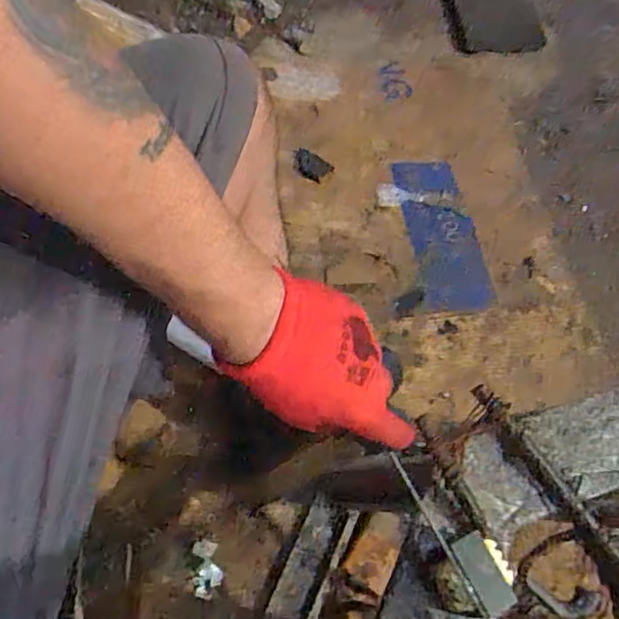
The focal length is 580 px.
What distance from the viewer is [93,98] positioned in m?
0.25

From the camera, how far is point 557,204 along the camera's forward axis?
3.538ft

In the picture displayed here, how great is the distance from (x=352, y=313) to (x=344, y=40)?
1060 mm

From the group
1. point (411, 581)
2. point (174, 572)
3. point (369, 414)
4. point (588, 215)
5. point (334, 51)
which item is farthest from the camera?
point (334, 51)

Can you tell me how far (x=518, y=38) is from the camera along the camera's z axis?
3.828ft

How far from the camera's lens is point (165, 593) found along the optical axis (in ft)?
2.29

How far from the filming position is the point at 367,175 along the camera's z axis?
1.01m

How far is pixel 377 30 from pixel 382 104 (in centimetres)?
24.8

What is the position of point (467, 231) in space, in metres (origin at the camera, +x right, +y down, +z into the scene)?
(0.266, -0.131, 0.977)

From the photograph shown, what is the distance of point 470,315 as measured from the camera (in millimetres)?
921

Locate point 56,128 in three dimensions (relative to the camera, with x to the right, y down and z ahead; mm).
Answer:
(-105, -75, 242)

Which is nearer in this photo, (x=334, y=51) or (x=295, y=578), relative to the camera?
(x=295, y=578)

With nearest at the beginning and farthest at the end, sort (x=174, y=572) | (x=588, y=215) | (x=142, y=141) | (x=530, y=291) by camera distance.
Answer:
(x=142, y=141) < (x=174, y=572) < (x=530, y=291) < (x=588, y=215)

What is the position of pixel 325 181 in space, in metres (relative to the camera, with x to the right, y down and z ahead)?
(0.026, -0.214, 0.972)

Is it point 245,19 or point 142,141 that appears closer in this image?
point 142,141

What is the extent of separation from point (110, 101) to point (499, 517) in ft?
1.26

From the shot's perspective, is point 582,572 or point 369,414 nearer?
point 369,414

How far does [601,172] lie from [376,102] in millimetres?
426

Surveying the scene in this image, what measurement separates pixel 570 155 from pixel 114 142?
99.9 cm

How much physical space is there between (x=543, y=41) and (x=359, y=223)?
22.83 inches

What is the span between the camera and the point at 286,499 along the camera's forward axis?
749mm

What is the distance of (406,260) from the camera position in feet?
3.06

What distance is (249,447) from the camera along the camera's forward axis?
30.42 inches
